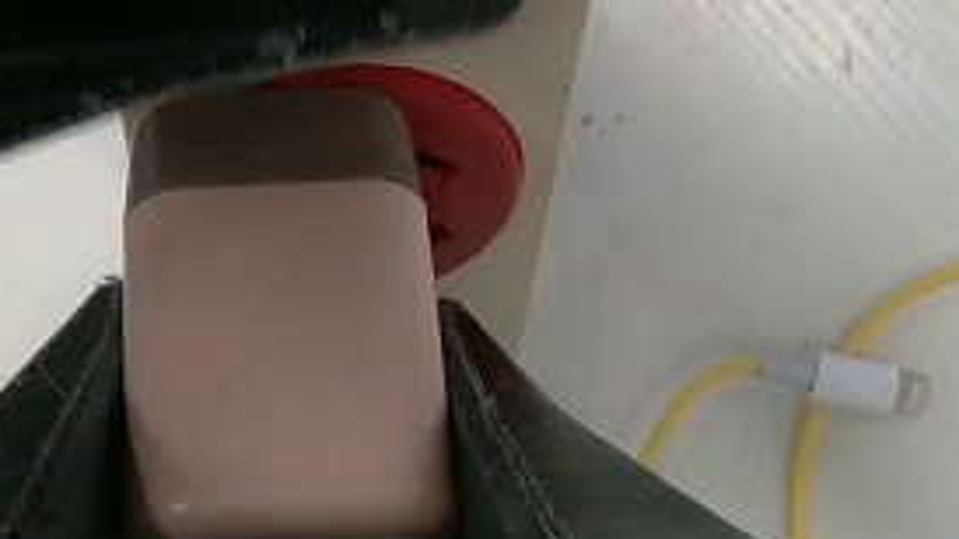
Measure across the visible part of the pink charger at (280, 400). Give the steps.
Actual size ≈ 2.6 cm
Opposite edges: (131, 412), (442, 389)
Apparent size = √((442 - 131)² + (412 - 389)²) = 312 px
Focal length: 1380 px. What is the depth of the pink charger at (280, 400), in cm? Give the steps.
Distance = focal length × actual size / apparent size = 1380 × 2.6 / 312 = 11.5 cm
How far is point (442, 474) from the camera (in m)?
0.112
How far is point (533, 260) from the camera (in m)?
0.161
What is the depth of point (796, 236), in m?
0.253
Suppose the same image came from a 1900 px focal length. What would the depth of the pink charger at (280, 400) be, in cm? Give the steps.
Distance = focal length × actual size / apparent size = 1900 × 2.6 / 312 = 15.8 cm
